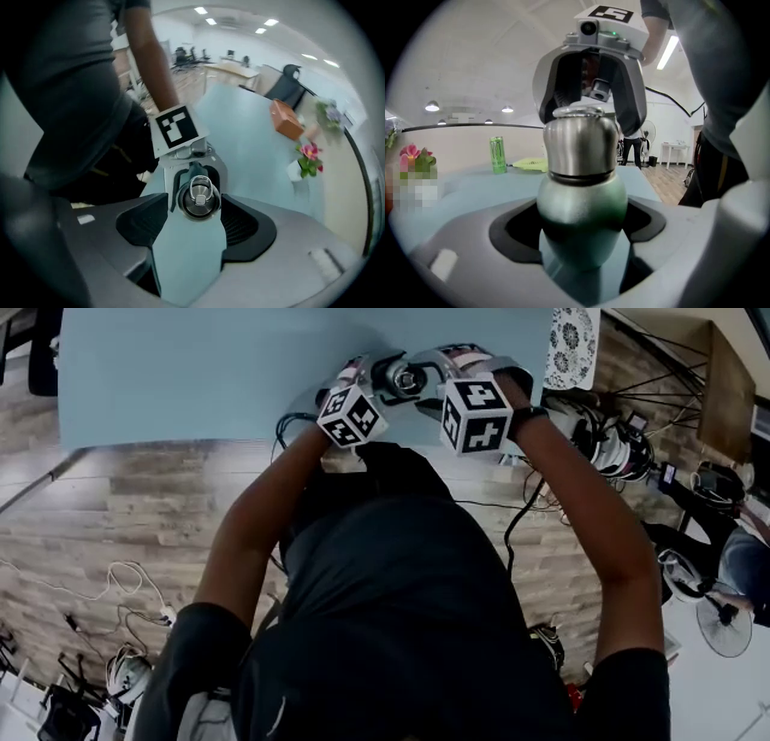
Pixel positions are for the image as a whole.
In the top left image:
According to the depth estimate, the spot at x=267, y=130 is 36.5 centimeters from the camera.
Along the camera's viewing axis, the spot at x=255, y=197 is 21.7 centimeters out.
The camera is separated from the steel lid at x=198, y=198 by 9.7 centimeters.
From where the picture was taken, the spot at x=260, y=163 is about 27.4 centimeters away.
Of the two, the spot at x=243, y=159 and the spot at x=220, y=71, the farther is the spot at x=220, y=71.
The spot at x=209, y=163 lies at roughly 15.8 centimeters from the camera.
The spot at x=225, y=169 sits 15.7 centimeters from the camera.
